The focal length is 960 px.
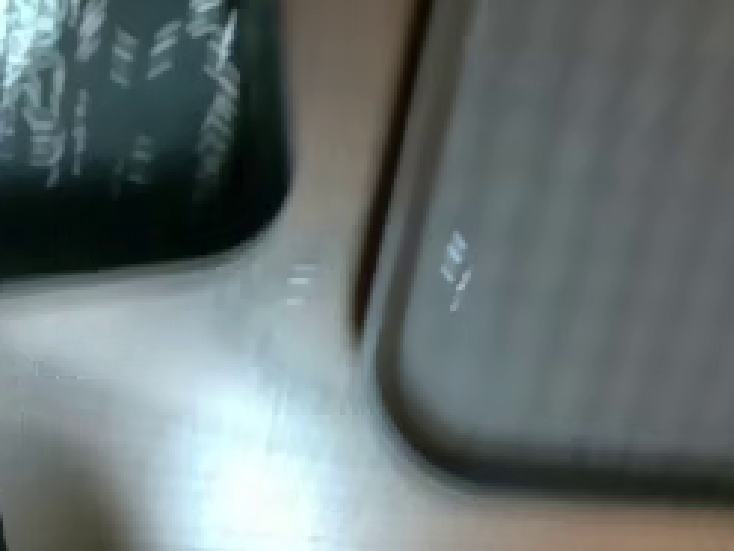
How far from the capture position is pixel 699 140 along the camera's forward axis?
27.1 centimetres

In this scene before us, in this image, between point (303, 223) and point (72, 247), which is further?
point (303, 223)

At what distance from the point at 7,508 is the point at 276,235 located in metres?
0.11

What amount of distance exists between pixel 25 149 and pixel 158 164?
0.106 feet

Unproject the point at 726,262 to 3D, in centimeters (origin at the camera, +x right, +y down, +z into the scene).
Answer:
(10.8, -0.4, 28.6)

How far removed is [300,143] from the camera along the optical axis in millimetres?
252

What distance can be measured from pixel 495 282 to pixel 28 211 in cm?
12.7

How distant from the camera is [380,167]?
0.26 metres

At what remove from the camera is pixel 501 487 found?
28.8 centimetres

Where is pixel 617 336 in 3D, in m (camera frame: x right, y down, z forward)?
(0.075, 0.018, 0.289)

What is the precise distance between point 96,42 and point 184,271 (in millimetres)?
64

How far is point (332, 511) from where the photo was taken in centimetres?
29.5

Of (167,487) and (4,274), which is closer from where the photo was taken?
(4,274)

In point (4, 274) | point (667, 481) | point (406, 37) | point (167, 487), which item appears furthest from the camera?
point (667, 481)

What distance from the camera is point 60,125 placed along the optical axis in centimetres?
23.7

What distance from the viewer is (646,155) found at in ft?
0.88

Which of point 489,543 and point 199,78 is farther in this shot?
point 489,543

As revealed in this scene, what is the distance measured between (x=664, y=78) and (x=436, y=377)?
0.350ft

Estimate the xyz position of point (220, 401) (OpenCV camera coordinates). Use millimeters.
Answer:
(-41, 35, 276)

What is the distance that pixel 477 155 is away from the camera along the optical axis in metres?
0.26

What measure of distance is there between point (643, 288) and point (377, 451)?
3.64 inches

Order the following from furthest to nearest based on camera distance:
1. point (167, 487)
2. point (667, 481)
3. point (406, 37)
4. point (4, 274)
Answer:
point (667, 481)
point (167, 487)
point (406, 37)
point (4, 274)

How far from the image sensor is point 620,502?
0.30 meters
